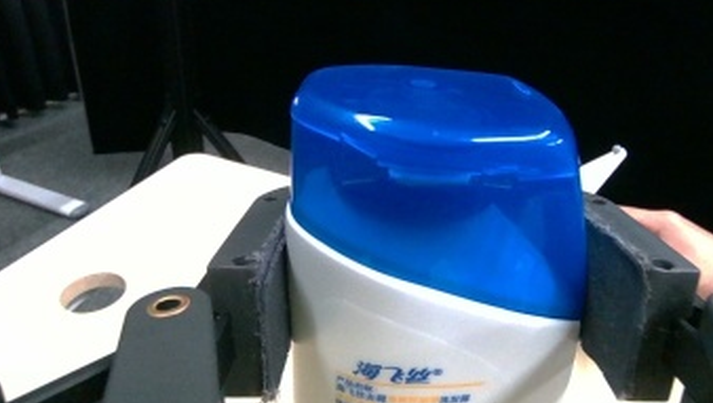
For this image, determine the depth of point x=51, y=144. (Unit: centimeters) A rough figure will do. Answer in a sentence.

The z-distance from the camera to point x=51, y=144 is 184cm.

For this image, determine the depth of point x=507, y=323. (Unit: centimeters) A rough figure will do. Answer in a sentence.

The z-distance from the camera to point x=507, y=323 is 8cm.

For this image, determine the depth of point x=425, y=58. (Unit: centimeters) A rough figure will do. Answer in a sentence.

The z-distance from the camera to point x=425, y=58 is 126cm.

